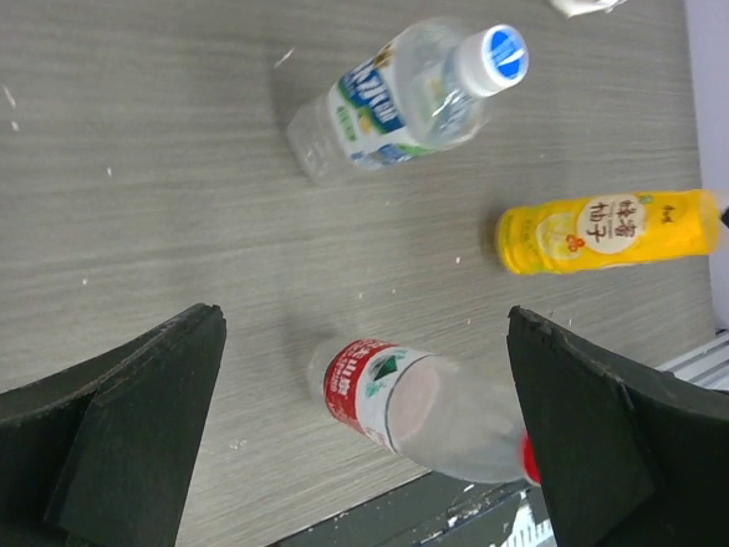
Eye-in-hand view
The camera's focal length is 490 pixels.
Sliding the camera sideways to centre the yellow bottle at (607, 230), which way should it move, left or right?
right

Would cropping away the left half of this picture keep the yellow bottle at (607, 230) in view?
yes

To drag a selection box from the center of the yellow bottle at (607, 230) to the center of the cap at (492, 59) in top-origin pixel coordinates, would the y displacement be negative or positive?
negative

Imagine walking toward the camera from a point far beyond both objects along its line of sight. Which would you reach first, the yellow bottle at (607, 230) or the cap at (492, 59)?
the yellow bottle

In the OpenGL convention, where the camera looks down the negative z axis, which object has a z value nearer to zero, the yellow bottle at (607, 230) or the cap at (492, 59)?
the cap

In a Cartesian frame with y pointing up over the image, would subtracting the y of the cap at (492, 59) from the y of the yellow bottle at (607, 230) give a negative or positive number?
negative

